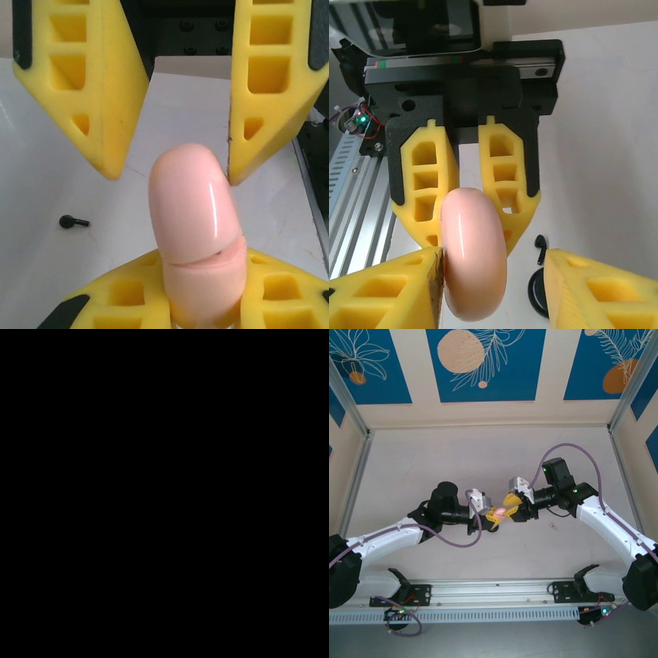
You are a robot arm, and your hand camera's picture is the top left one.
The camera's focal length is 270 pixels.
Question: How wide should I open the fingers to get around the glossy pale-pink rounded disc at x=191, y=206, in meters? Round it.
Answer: Around 0.02m, I'd say.

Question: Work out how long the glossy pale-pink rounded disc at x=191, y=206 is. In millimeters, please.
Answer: About 27mm.

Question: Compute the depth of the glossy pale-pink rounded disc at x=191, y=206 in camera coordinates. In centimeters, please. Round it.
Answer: 6cm or so.

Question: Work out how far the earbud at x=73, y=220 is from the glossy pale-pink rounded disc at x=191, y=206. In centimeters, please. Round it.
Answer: Somewhere around 29cm.

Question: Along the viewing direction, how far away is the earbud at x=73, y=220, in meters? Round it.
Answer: Roughly 0.30m.

